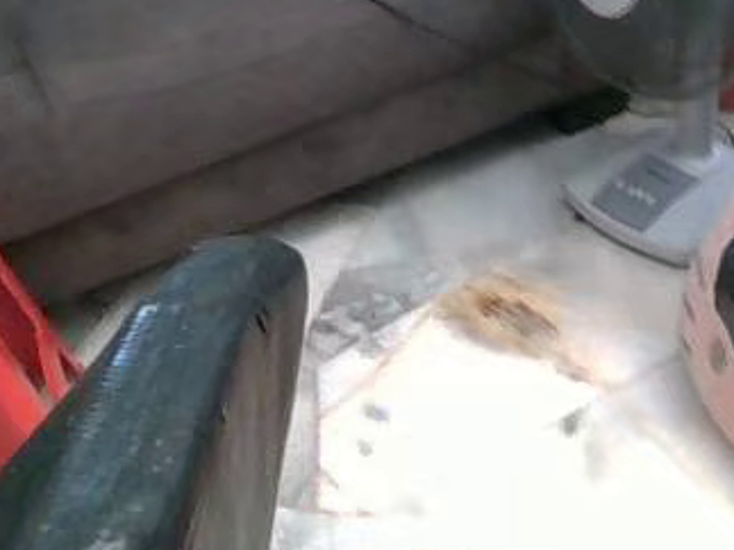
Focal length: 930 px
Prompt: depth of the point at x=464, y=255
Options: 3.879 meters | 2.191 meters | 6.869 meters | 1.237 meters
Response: 1.237 meters

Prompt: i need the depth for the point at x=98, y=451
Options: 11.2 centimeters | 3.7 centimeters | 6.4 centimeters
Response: 6.4 centimeters

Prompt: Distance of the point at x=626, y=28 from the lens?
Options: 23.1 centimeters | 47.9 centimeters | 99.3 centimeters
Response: 99.3 centimeters

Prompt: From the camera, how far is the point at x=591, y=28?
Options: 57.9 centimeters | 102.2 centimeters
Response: 102.2 centimeters

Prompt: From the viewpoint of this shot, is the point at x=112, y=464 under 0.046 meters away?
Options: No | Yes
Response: No

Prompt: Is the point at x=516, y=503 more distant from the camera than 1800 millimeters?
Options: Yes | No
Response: No

